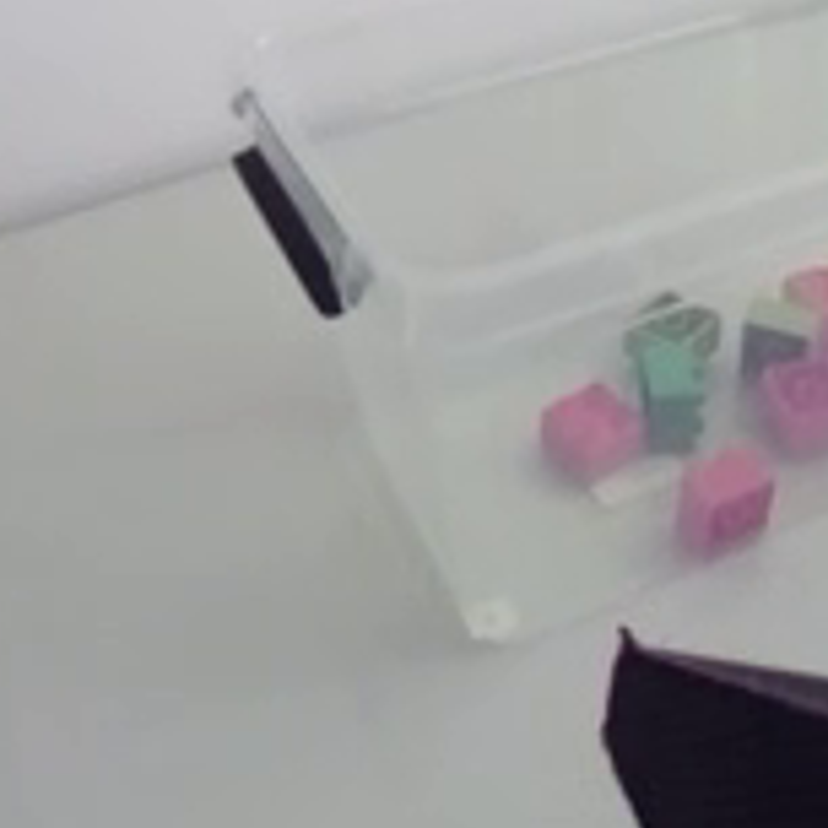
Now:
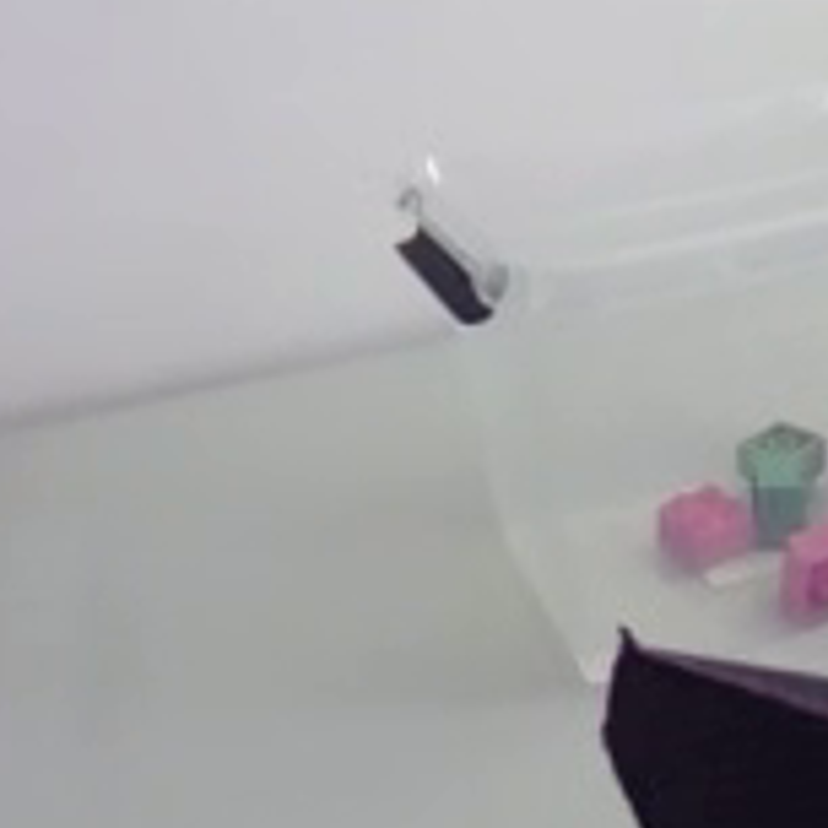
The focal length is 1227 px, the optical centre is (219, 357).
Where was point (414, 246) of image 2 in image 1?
[252, 170]
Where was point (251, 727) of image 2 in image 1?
[120, 705]
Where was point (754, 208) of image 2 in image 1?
[643, 65]
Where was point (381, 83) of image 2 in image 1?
out of view
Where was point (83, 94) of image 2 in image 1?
out of view
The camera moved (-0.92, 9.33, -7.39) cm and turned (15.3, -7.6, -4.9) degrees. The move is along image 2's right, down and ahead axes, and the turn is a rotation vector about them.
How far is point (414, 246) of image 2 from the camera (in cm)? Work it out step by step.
In image 1: (252, 170)
Lens distortion: small
With the camera's turn undone = (252, 170) rotated by (-15.3, 7.6, 4.9) degrees = (419, 510)
Parallax in y = 510 − 246 = 264 px
Pixels from centre = 510 − 357 = 153 px
Depth = (focal length × move down − pixels from centre × move ahead) / parallax = (1227 × 9.33 − 153 × (-7.39)) / 264 = (11447.91 − (-1130.67)) / 264 = 12578.58 / 264 = 47.6 cm
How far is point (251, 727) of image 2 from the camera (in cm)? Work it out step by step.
In image 1: (120, 705)
Lens distortion: too large to triangulate
Depth ≈ 46.6 cm
